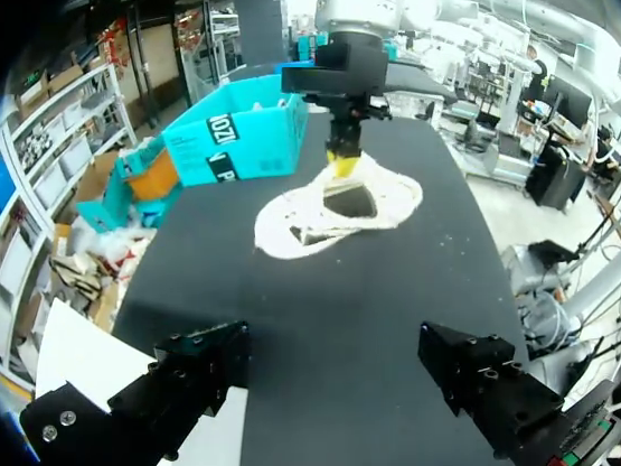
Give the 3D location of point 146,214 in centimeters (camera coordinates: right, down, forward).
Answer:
(-122.1, -14.9, 143.9)

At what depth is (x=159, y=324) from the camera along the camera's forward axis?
0.984ft

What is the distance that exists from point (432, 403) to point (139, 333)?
439 mm

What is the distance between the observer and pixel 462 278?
305mm

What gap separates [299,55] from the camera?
1.491 meters

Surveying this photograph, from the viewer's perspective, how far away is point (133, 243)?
1.275 m

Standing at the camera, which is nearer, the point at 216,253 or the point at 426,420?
the point at 426,420

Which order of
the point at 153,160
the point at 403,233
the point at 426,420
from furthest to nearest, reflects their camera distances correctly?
the point at 153,160 → the point at 403,233 → the point at 426,420

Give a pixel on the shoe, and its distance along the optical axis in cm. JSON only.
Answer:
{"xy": [292, 221], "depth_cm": 31.8}

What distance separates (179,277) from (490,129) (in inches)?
104.34

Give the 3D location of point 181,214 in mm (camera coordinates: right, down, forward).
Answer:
(-281, -42, 461)

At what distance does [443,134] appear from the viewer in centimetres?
202.7

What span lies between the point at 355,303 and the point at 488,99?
168.31 inches

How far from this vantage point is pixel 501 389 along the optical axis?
0.042 meters

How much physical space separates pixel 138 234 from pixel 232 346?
1.716 m

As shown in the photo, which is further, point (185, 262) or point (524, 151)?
point (524, 151)

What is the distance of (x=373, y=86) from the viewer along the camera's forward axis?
22.3 centimetres

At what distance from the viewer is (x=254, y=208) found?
0.445m
